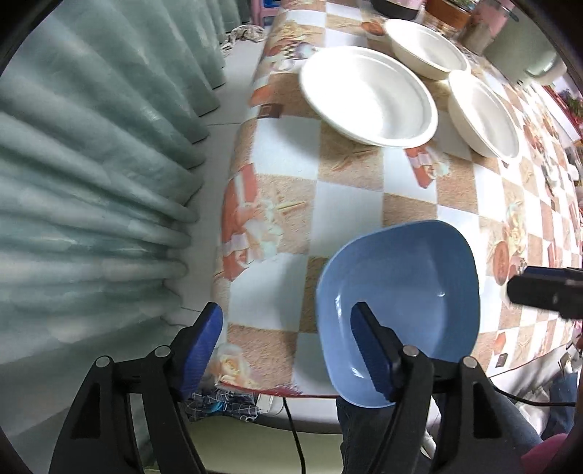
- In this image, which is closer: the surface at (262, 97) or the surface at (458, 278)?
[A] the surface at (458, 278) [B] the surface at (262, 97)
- A
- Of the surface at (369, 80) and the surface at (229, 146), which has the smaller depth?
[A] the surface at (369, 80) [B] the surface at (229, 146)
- A
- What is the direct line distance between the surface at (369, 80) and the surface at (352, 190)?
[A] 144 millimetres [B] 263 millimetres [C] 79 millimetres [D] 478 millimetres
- A
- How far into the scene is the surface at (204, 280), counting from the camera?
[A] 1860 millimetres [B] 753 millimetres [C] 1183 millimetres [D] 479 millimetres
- B
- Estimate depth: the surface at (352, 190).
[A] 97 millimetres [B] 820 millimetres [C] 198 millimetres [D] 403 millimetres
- C
